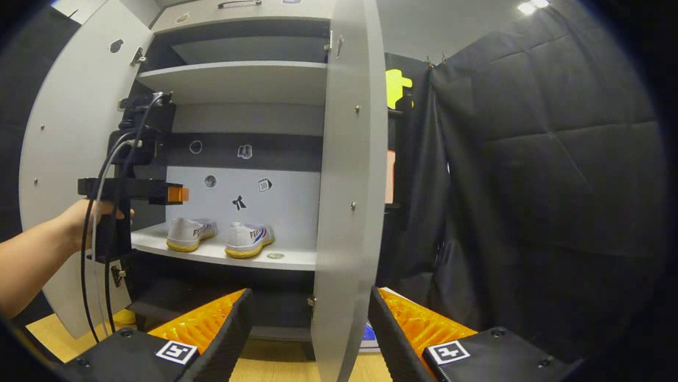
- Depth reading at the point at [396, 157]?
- 1.076 m
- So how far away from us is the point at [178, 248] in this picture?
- 0.376 m
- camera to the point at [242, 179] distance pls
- 0.654 m
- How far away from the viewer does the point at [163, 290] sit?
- 0.451 m
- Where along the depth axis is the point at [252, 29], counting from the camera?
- 0.456 m
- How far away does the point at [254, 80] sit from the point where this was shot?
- 0.492 m
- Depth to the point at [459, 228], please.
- 0.975 m
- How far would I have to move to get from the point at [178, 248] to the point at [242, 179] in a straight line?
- 0.328 m
